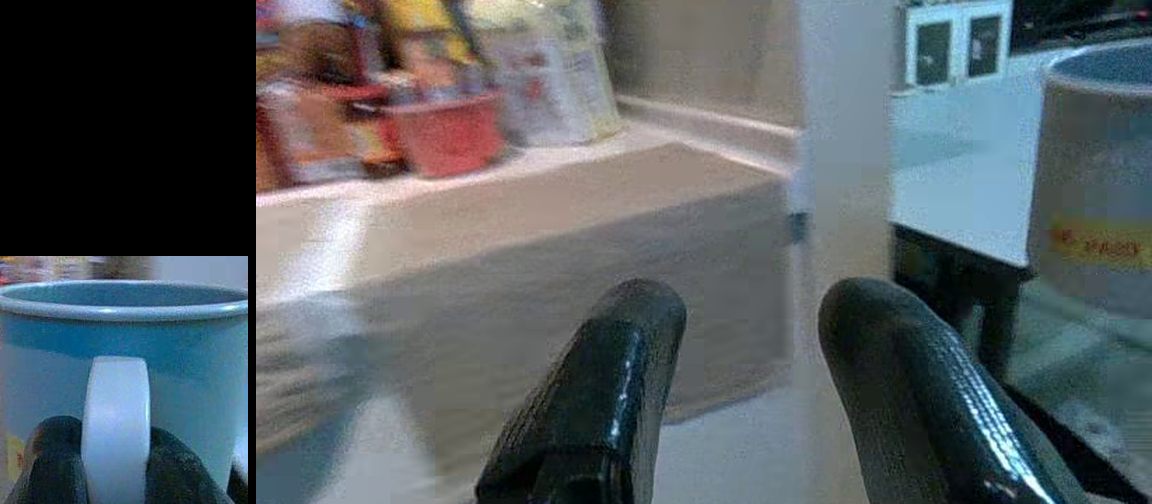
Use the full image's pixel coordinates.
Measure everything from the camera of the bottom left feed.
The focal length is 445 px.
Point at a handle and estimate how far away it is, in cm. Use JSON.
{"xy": [114, 463], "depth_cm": 7.5}
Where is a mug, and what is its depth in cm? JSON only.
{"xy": [130, 375], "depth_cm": 8.9}
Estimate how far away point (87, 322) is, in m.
0.101
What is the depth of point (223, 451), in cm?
13.4
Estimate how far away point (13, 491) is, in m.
0.075
